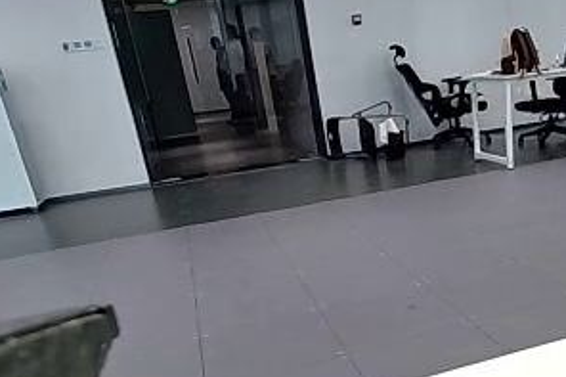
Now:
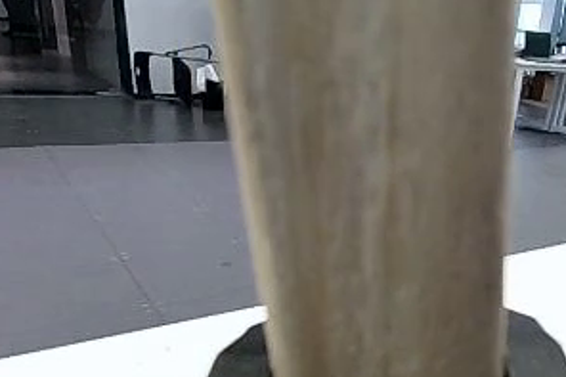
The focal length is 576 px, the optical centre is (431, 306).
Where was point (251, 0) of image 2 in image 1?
moved
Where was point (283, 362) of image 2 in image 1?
moved
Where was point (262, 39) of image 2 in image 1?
moved
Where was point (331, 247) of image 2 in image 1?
moved
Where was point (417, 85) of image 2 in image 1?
out of view
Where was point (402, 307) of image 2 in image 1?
moved
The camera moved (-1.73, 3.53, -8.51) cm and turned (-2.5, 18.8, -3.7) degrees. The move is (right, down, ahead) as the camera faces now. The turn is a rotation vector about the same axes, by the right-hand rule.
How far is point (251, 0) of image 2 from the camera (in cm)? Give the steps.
Match in image 1: it moved, so can't triangulate
Depth by eye ~ 5.0 cm
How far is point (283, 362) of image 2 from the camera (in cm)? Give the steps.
Match in image 1: it moved, so can't triangulate
Depth by eye ~ 6.0 cm
